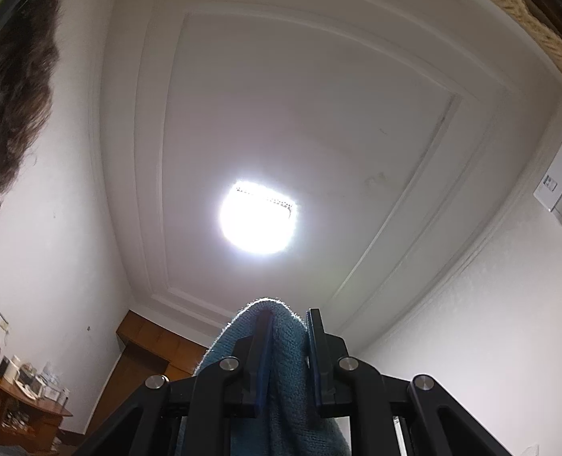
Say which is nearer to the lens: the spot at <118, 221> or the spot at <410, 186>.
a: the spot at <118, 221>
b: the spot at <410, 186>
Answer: b: the spot at <410, 186>
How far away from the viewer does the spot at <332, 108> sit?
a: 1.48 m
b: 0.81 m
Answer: a: 1.48 m
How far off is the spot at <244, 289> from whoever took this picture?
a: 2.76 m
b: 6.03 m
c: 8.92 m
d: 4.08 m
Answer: a: 2.76 m
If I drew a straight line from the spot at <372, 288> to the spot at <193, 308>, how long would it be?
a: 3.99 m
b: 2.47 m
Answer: b: 2.47 m
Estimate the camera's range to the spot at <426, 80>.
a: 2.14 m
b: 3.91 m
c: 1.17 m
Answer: c: 1.17 m
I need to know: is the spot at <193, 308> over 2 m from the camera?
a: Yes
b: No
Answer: a: Yes
